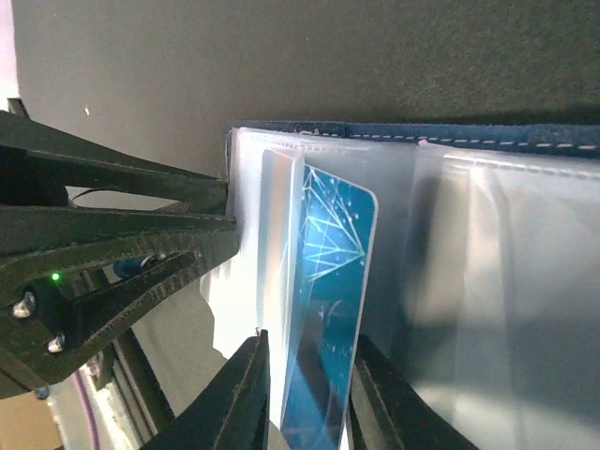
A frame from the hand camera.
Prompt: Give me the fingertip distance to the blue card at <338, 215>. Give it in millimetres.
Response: 39 mm

